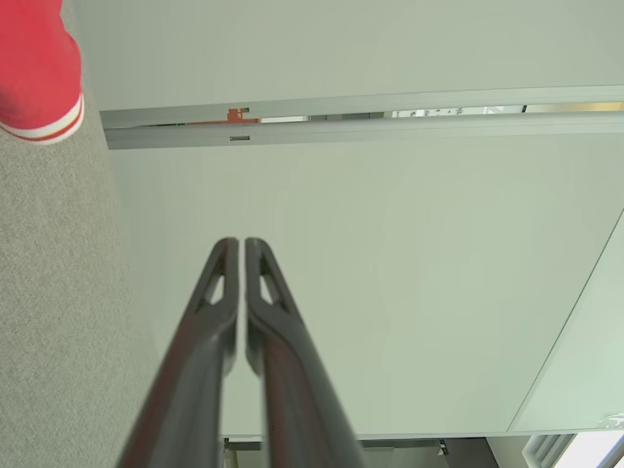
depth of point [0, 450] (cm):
19.2
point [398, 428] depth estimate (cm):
128.7
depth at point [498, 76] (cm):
72.2
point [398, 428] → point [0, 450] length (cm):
125.6
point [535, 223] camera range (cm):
90.8
